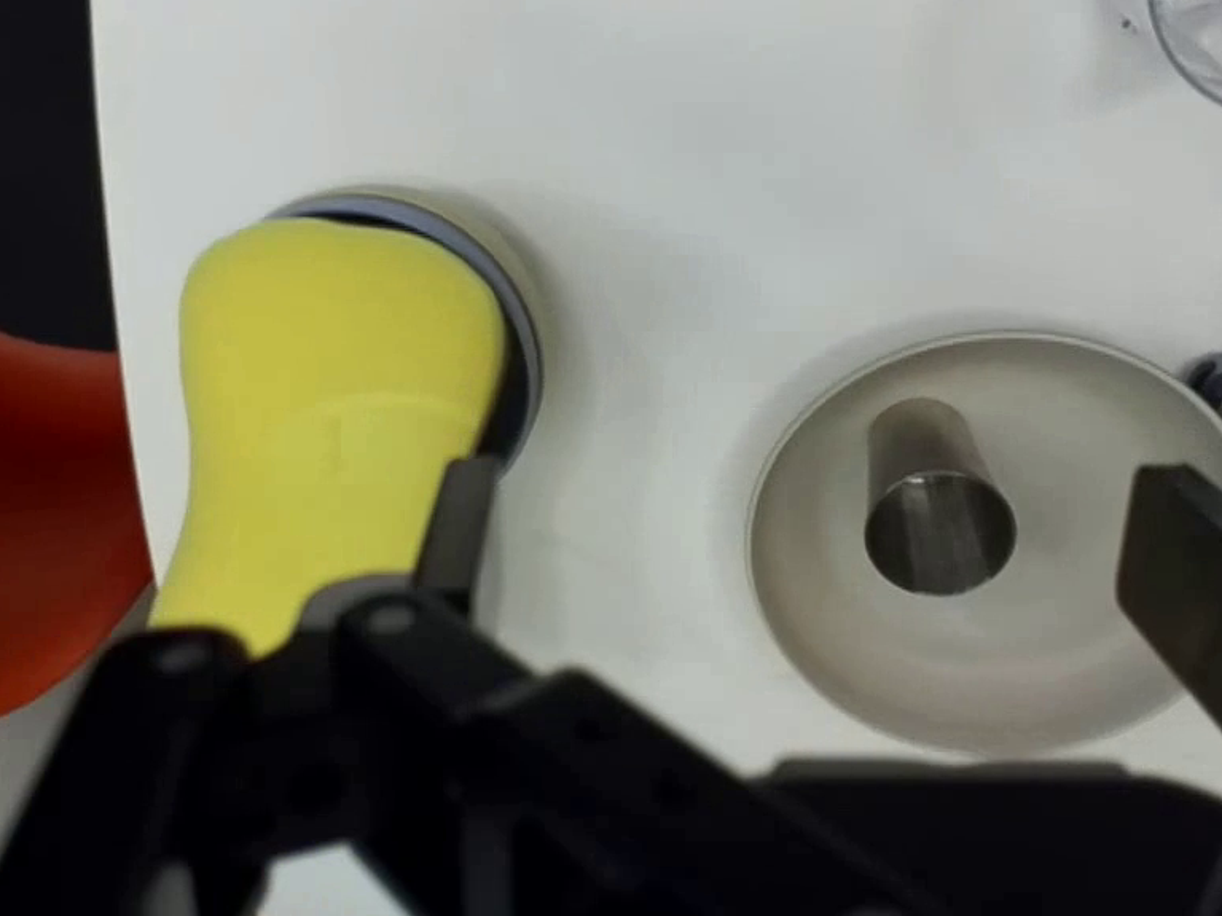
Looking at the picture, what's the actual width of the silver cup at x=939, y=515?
About 5.4 centimetres.
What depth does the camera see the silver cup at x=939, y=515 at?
About 47.1 centimetres.
